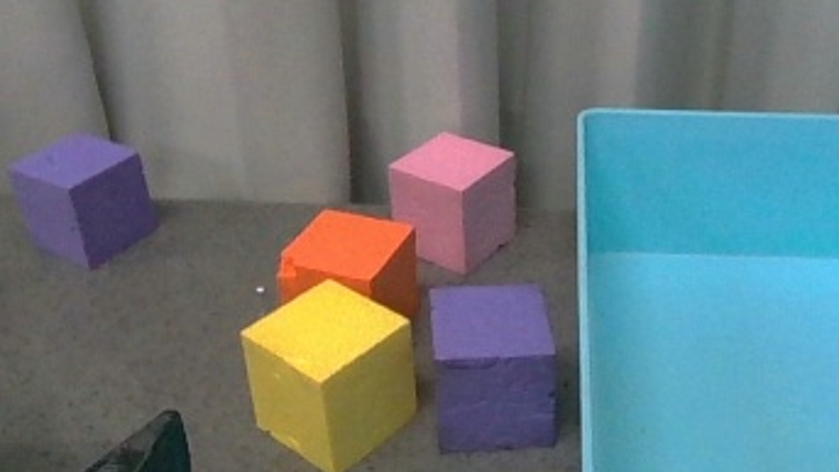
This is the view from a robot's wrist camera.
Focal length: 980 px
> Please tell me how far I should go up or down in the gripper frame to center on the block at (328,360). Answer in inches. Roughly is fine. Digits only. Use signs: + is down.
8
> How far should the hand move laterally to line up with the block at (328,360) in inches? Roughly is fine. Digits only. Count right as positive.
-3
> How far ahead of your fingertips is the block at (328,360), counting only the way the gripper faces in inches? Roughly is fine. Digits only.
11
